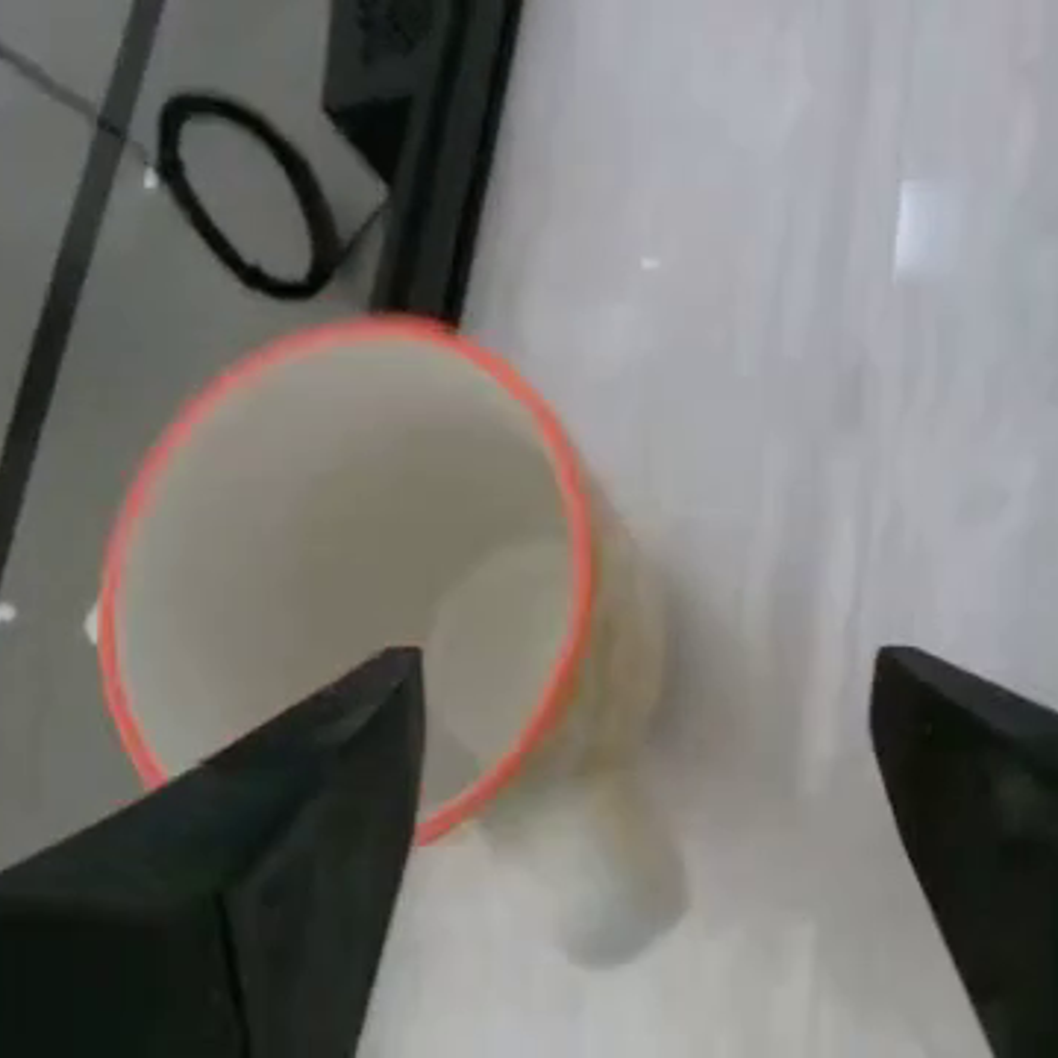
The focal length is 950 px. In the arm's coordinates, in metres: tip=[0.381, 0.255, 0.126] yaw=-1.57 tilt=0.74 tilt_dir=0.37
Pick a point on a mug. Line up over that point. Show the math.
Mug: pixel (368, 512)
Where the gripper would land: (783, 782)
Gap right in the image ≈ -0.069 m
Gap up in the image ≈ 0.048 m
Image right, in the arm's axes = (cos(yaw), sin(yaw)) = (cos(-1.57), sin(-1.57)) = (0.001, -1.000)
Image up, in the arm's axes = (-sin(yaw), cos(yaw)) = (1.000, 0.001)
Move = gap right × image right + gap up × image up = -0.069 × (0.001, -1.000) + 0.048 × (1.000, 0.001) = (0.048, 0.069) m
Target = tip + move = (0.381, 0.255) + (0.048, 0.069) = (0.429, 0.324) m
Distance to move = √(0.048² + 0.069²) = 0.084 m
Already lined up (within 0.02 m)? 0.084 ≥ 0.02, so no
